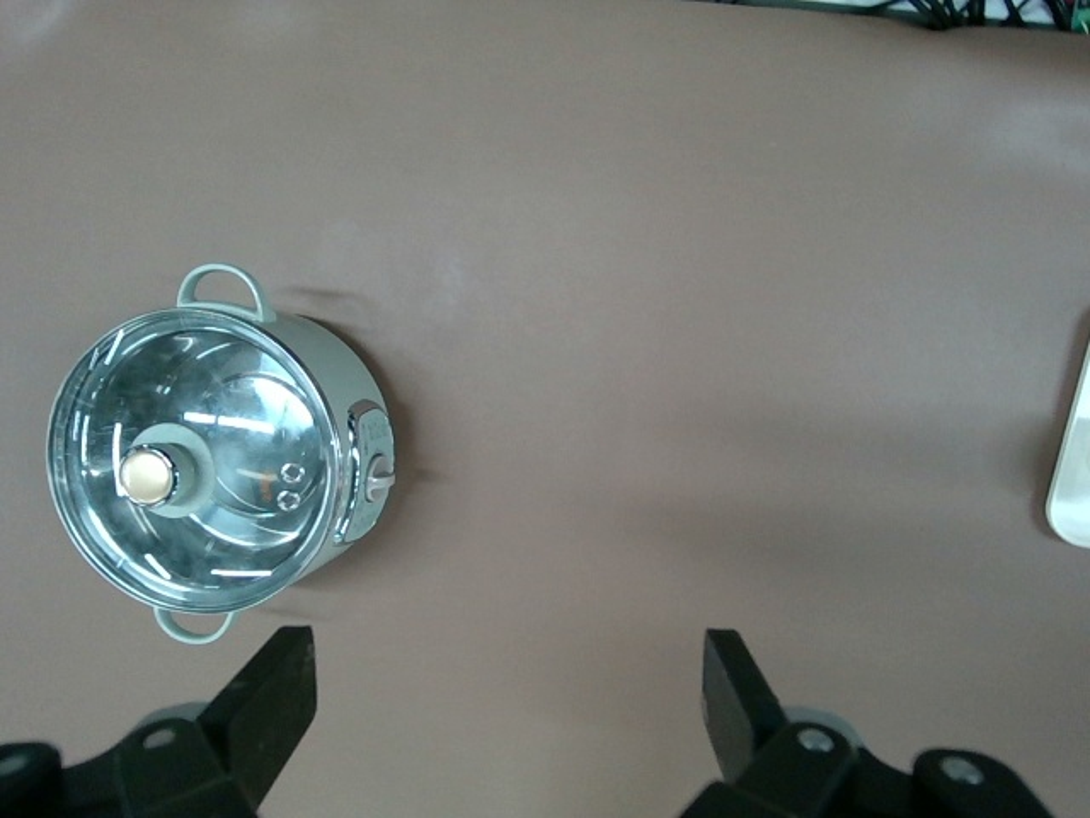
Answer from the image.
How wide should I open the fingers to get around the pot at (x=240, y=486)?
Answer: About 26.5 cm.
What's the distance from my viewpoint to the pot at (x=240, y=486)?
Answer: About 56.2 cm.
